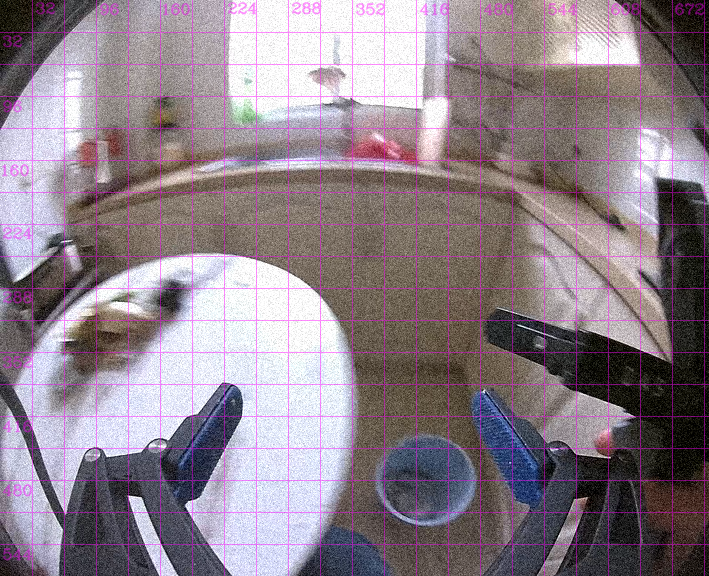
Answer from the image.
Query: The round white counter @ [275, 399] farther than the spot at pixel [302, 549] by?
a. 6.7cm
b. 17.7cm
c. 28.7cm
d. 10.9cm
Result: d
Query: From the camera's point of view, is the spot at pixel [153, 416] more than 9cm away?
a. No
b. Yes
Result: b
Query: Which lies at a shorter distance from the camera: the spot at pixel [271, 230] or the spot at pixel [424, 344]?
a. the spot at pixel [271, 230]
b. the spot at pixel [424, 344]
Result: a
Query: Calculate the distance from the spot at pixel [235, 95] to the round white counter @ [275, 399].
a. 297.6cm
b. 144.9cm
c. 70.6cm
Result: b
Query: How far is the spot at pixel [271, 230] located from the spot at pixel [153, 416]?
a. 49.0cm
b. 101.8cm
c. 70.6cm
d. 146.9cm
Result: c
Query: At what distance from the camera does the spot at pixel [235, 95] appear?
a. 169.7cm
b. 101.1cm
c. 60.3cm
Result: b
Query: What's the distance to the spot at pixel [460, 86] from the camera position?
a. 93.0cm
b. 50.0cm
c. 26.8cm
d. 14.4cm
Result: a
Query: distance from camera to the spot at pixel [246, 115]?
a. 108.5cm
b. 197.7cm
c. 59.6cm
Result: a
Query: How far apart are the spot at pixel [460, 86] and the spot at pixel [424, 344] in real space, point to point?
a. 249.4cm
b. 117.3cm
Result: b
